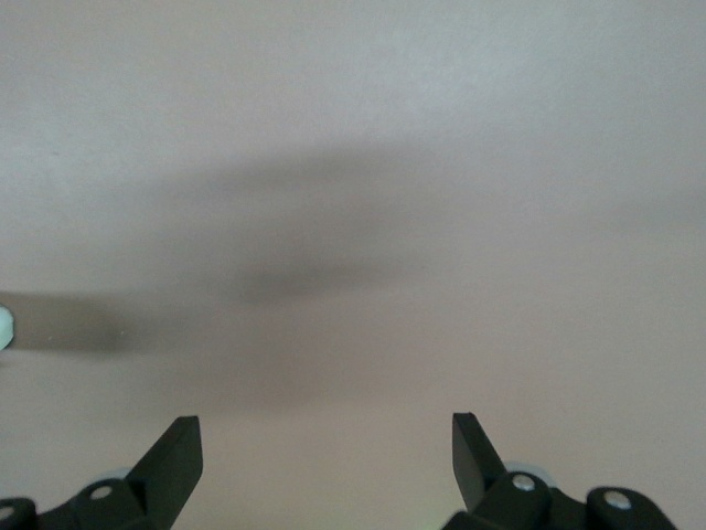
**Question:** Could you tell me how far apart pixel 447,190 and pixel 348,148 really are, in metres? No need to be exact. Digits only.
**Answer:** 0.11

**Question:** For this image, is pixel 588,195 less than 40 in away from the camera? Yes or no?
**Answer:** Yes.

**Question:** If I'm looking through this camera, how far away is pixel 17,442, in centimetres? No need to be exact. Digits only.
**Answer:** 56

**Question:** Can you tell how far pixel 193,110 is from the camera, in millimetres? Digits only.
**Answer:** 411

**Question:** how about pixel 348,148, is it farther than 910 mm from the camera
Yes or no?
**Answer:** No.

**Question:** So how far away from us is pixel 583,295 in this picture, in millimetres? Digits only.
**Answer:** 454

